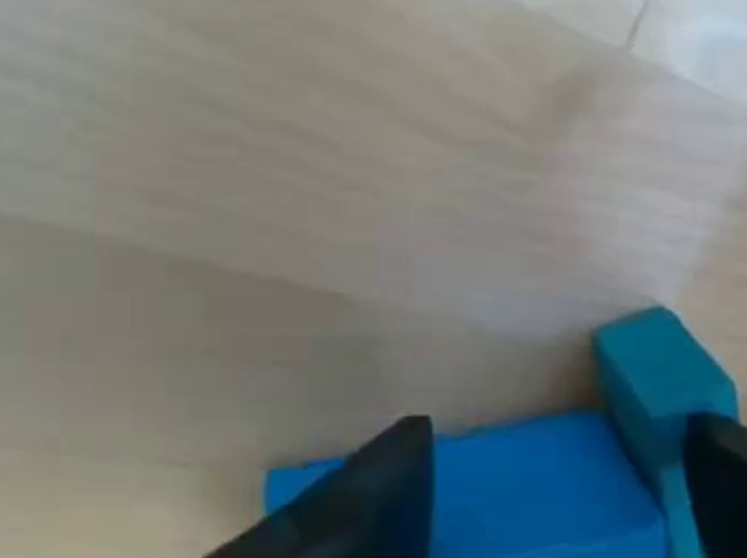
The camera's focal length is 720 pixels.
the teal block near <657, 381> left/right of gripper = right
the teal block near <657, 381> camera range (centimeters) = 11.1
depth to the blue arch block near <519, 519> (centimeters) = 11.1
left-right and up-down from the gripper's centerline to the blue arch block near <519, 519> (centimeters; count right and up as positive) = -0.5, -1.1
